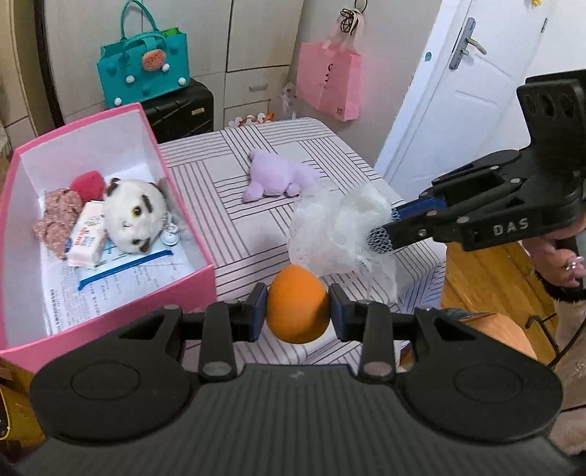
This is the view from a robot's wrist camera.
Is the orange foam ball at pixel (297, 309) farther from the camera than the white door at pixel (473, 106), or is it the other way around?
Answer: The white door
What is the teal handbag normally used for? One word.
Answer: Carrying
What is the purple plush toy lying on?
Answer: A striped cloth
Find the depth of the pink paper bag at pixel (328, 86).
Answer: 0.953 meters
What's the camera's distance to the spot at pixel (525, 305)?
Answer: 1.153 meters
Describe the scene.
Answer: A black gripper holds an orange ball over a striped surface, with a purple plush toy and a crumpled clear plastic bag nearby. To the left is a pink-rimmed box with plush items and small packages inside. Behind are a teal handbag, a hanging pink bag and pale cabinets, while a hand holds another black gripper on the right near a white door.
